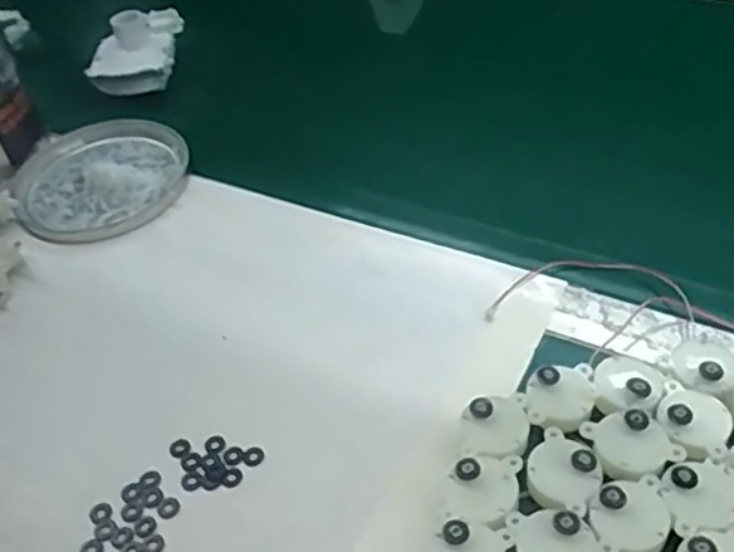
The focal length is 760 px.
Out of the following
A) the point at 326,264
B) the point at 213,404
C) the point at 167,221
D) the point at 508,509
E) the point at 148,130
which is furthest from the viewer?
the point at 148,130

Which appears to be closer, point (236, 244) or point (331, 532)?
point (331, 532)

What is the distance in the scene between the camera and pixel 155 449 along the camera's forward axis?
38.9 cm

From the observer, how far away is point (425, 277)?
46.5 cm

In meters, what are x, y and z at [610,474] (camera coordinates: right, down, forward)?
(0.107, 0.088, 0.335)

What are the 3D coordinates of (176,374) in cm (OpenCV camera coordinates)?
(-10.8, 5.6, 42.8)

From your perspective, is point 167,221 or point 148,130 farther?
point 148,130

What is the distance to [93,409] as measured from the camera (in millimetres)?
416

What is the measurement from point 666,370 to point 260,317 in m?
0.23

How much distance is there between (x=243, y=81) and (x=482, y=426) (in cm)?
56.0

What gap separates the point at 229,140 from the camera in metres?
0.83

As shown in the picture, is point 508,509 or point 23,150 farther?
point 23,150

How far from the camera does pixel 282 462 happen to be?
0.38 m

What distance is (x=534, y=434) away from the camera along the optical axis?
0.35 metres

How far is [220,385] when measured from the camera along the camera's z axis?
0.42 m

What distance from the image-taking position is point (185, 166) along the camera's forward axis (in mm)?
558

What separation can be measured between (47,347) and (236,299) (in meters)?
0.12

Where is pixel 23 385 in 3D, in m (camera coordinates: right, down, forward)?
(-0.200, 0.064, 0.438)

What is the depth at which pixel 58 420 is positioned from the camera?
0.41 m

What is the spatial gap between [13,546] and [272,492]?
125 mm

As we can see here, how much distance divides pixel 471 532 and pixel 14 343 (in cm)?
30.6

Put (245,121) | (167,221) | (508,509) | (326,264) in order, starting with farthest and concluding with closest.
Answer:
(245,121) → (167,221) → (326,264) → (508,509)

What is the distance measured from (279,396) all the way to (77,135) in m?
0.31
